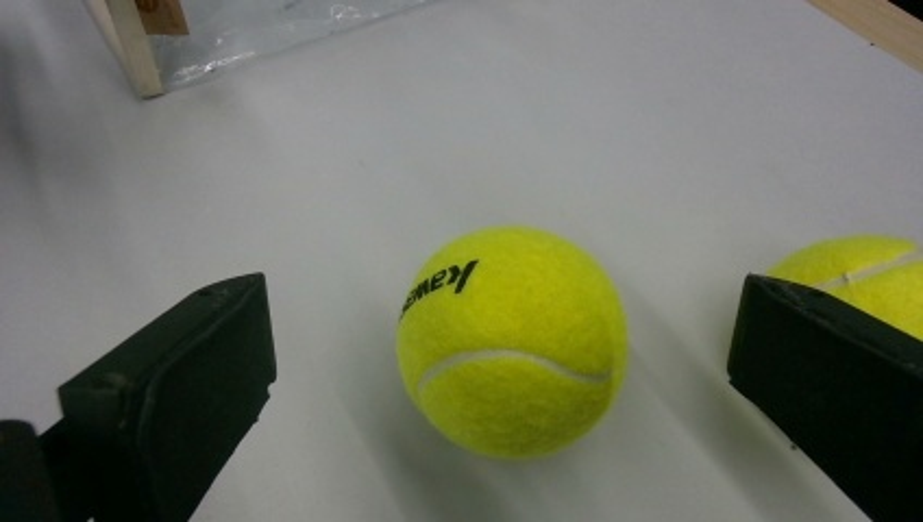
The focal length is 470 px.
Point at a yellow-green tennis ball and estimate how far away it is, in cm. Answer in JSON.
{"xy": [514, 336], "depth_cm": 10.8}
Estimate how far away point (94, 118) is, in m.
0.218
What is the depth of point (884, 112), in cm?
25.1
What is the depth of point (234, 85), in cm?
23.3
